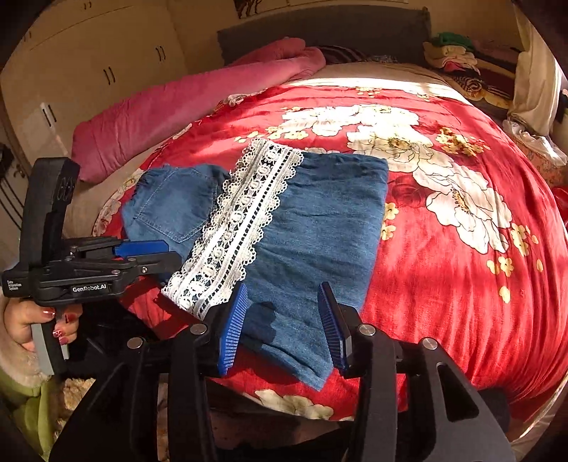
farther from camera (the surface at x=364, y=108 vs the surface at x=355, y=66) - The surface at x=355, y=66
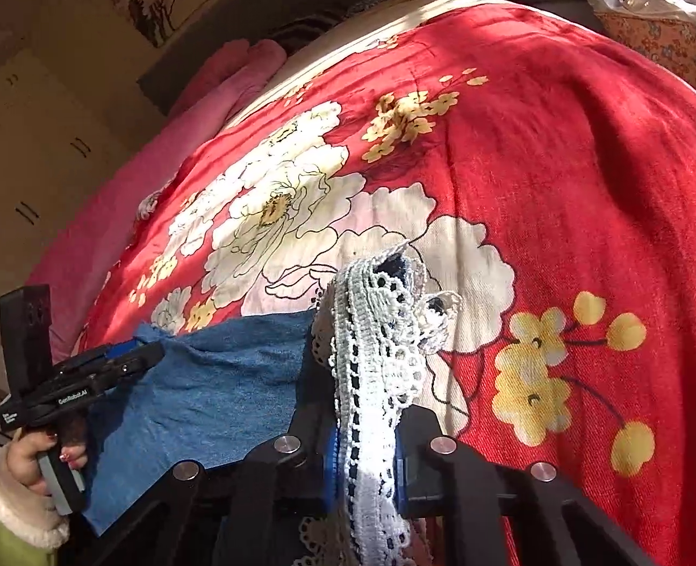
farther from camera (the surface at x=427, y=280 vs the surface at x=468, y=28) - The surface at x=468, y=28
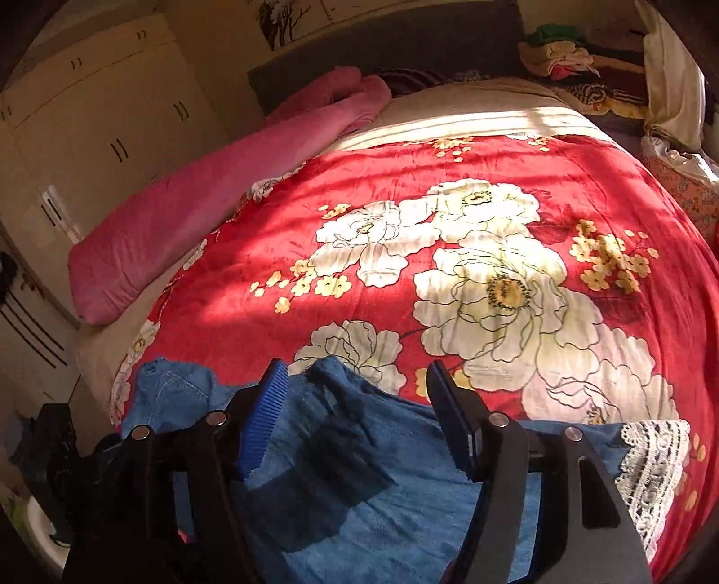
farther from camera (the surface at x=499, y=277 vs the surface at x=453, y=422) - The surface at x=499, y=277
